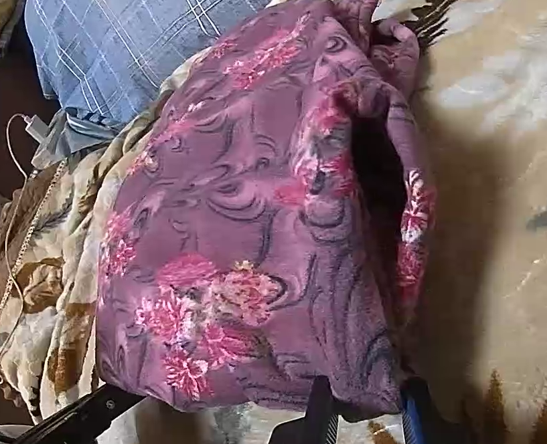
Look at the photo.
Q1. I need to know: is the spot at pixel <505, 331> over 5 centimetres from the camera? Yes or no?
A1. yes

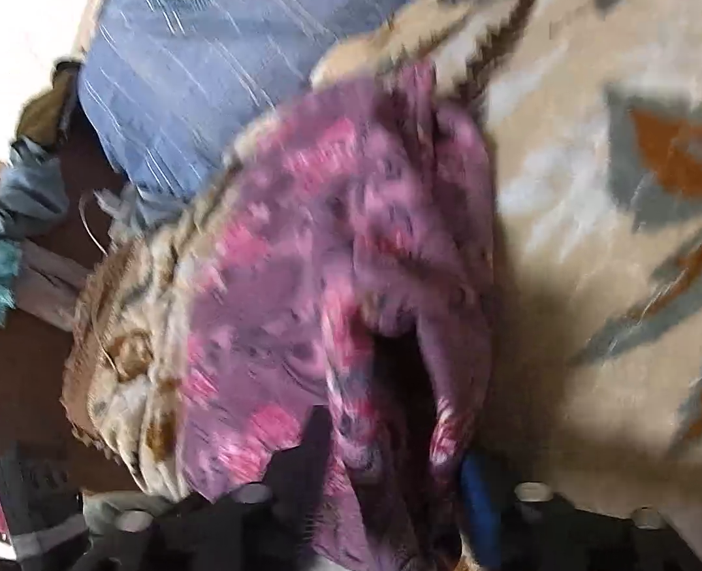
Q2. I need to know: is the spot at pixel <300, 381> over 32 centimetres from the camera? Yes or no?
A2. no

